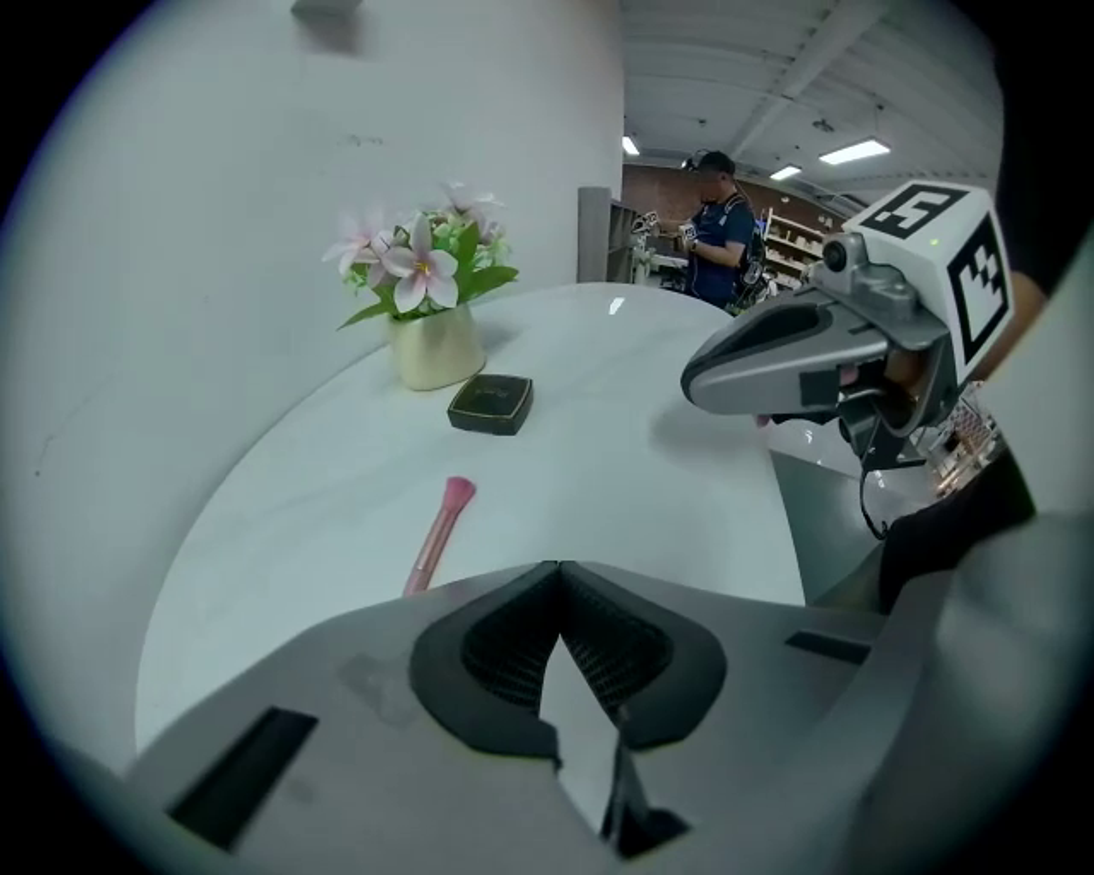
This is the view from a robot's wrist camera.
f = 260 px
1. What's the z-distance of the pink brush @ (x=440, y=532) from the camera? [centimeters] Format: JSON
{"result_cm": 15.1}
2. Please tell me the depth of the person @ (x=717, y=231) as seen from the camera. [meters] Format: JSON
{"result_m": 1.126}
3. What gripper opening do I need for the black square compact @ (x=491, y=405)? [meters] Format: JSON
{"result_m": 0.066}
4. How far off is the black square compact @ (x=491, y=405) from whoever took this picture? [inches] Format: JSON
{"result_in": 8.2}
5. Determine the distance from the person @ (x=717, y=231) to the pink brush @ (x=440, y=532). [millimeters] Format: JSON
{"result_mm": 1925}
